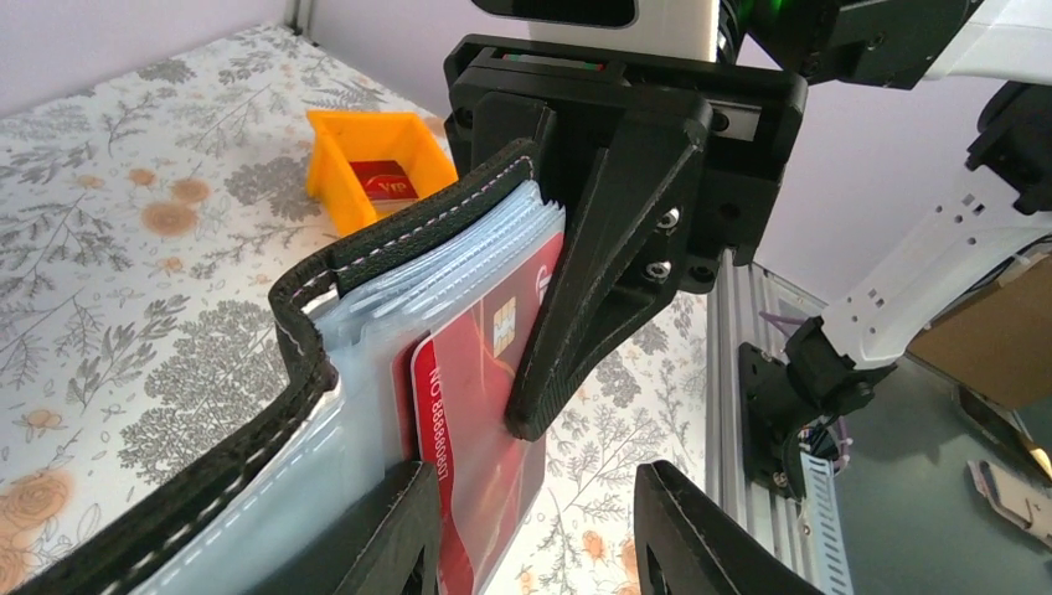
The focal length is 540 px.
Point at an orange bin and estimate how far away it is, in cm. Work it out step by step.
Location: (360, 136)
Opposite edges: (307, 184), (424, 125)
Apparent span = √((424 - 307)² + (184 - 125)²) = 131 px
Actual span ≈ 13.5 cm
Distance = focal length · actual span / apparent span = 540 · 13.5 / 131 = 55.6 cm
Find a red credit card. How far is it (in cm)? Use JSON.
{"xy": [469, 356], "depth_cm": 9.9}
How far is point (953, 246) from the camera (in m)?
0.414
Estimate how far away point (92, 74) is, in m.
0.514
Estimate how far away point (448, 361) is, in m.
0.093
